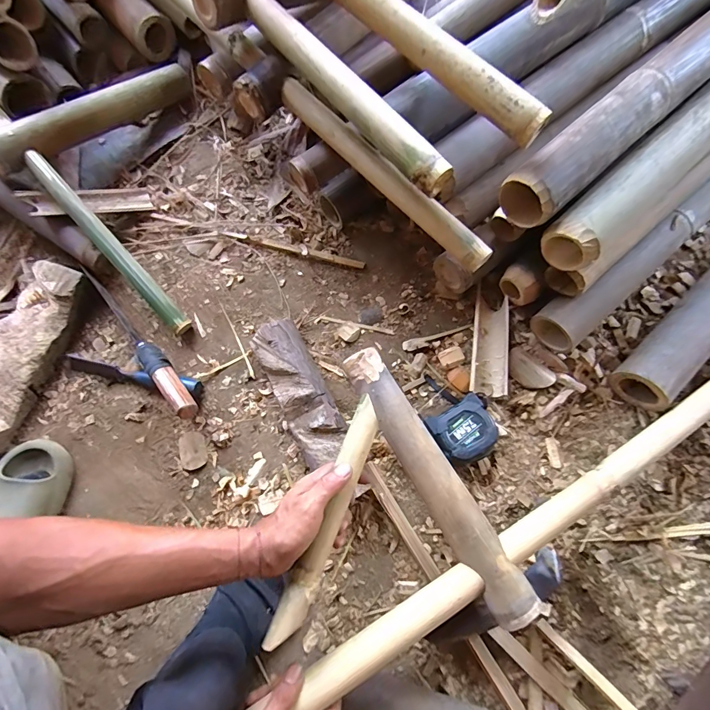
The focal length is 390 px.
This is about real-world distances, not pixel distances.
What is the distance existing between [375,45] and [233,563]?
70.7 centimetres

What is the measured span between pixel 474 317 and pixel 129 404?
55.4cm

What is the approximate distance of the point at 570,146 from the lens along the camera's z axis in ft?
1.532

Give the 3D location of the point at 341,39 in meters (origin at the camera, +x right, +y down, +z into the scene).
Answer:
(-0.020, -0.453, 0.564)

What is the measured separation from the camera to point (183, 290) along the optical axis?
657 millimetres

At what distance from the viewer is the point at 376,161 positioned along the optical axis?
50.0cm

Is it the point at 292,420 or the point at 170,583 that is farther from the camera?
the point at 292,420

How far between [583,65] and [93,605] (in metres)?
0.845

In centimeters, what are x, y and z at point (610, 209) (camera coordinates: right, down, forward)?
(30.6, -17.5, 46.9)

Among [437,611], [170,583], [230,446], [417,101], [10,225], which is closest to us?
[170,583]

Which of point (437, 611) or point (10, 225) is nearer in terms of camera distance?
point (437, 611)

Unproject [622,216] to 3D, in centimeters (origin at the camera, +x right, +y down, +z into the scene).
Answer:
(31.8, -16.5, 46.7)

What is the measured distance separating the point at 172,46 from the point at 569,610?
3.733 ft

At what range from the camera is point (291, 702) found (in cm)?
37.7

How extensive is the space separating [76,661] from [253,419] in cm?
37.3

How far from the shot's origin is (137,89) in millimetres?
669

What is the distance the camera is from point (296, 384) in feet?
1.801

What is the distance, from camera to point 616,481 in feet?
1.550

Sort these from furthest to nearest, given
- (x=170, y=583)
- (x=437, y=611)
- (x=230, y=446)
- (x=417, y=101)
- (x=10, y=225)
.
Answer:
(x=10, y=225) → (x=230, y=446) → (x=417, y=101) → (x=437, y=611) → (x=170, y=583)

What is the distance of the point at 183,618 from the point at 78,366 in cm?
41.3

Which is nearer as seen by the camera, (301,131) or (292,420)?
(292,420)

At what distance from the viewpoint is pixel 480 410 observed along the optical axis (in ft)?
1.776

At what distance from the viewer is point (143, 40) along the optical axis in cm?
69.2
